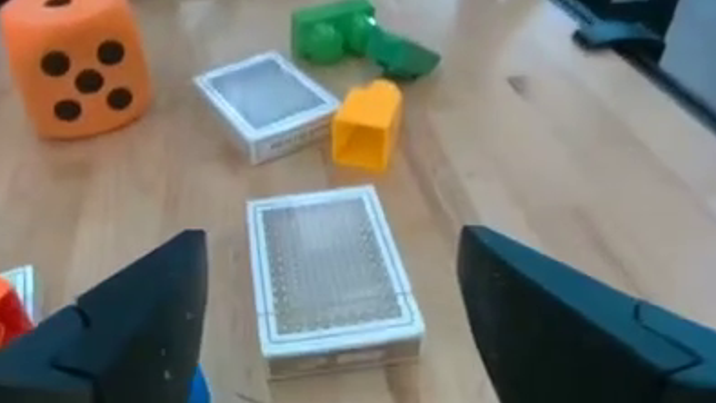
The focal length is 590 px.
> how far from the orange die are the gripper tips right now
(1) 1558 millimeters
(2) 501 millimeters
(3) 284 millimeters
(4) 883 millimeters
3
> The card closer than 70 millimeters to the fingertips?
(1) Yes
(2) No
2
